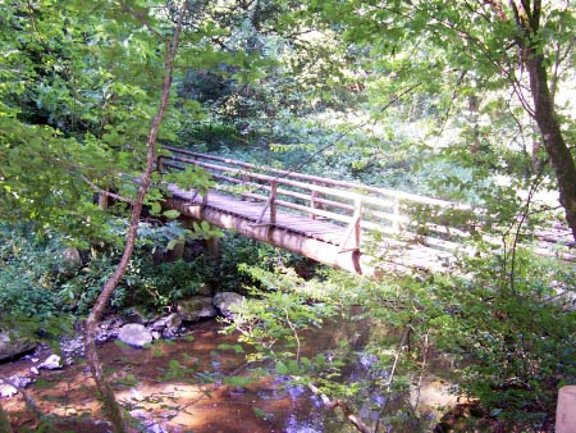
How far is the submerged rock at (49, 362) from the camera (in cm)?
600.0
